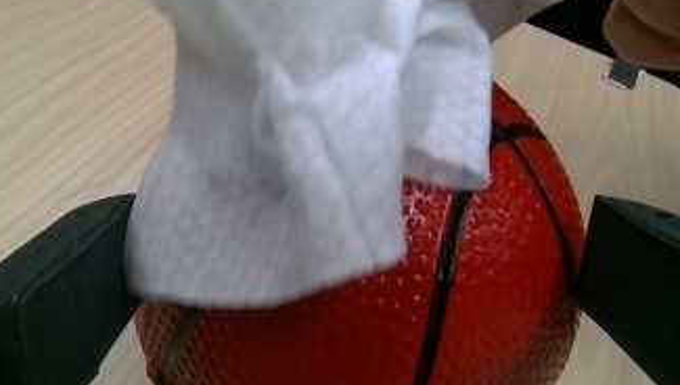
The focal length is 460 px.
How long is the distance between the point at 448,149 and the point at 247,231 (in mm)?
40

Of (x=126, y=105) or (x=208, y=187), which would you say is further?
(x=126, y=105)

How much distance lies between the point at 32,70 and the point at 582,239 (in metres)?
0.28

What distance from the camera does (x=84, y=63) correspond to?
0.26 meters

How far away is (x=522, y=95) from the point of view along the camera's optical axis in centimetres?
33.0

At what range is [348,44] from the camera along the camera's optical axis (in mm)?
82

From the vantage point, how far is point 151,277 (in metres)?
0.08

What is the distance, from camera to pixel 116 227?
7.9 cm

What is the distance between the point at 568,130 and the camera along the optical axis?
1.027 feet

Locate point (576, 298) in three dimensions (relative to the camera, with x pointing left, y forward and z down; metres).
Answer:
(-0.047, 0.092, 0.021)

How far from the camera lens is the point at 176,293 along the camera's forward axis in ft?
0.26

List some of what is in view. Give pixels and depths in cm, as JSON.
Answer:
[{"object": "red dimpled rubber ball", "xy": [461, 337], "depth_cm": 7.6}]

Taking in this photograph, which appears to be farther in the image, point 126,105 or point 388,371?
point 126,105

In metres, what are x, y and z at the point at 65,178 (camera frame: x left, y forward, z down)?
(0.129, 0.207, -0.006)

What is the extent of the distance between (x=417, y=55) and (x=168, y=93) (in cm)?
20.5

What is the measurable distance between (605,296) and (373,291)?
4.5 cm

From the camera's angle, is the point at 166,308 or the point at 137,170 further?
the point at 137,170

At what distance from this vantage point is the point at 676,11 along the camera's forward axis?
0.429ft
